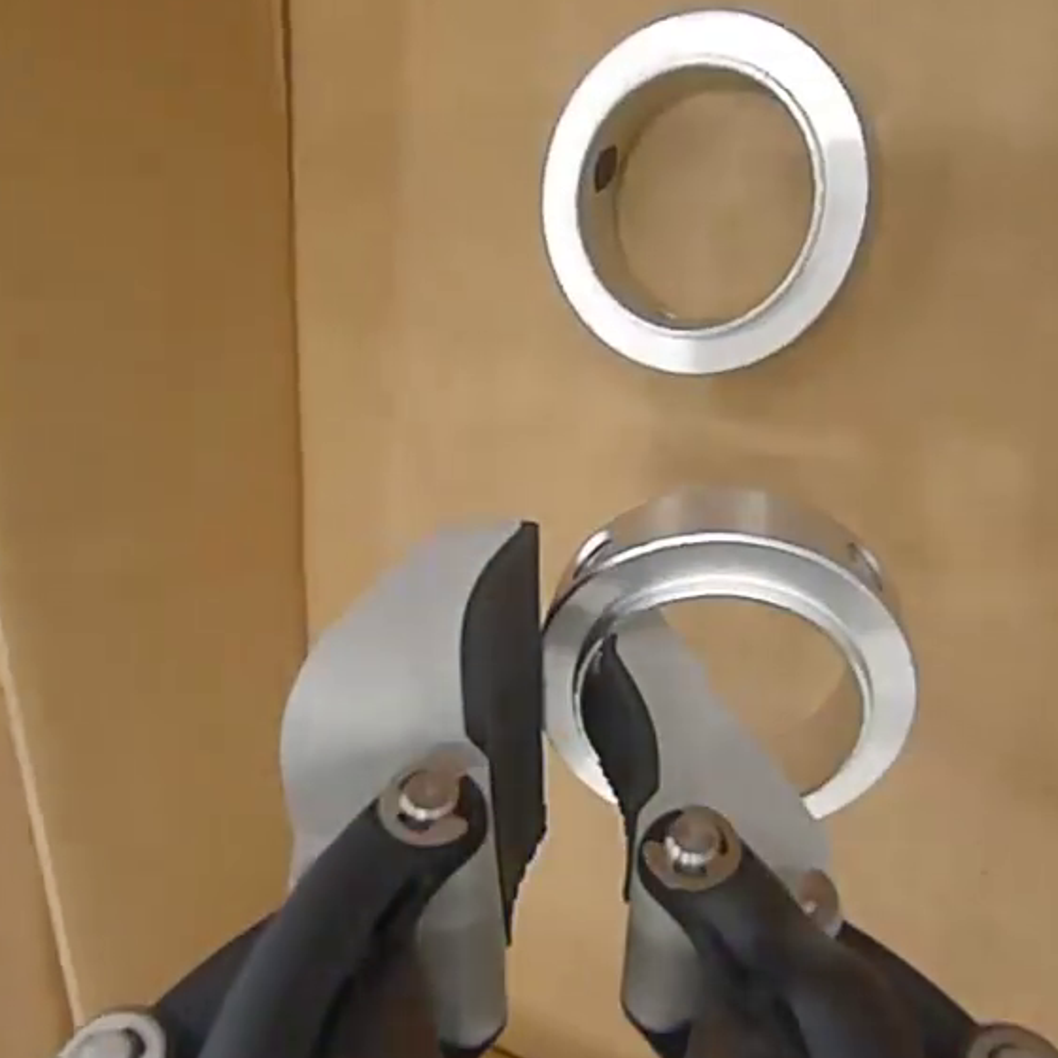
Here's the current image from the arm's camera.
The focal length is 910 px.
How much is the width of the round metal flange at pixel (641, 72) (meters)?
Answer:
0.048 m or so.
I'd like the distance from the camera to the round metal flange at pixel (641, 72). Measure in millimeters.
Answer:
It's roughly 127 mm from the lens.
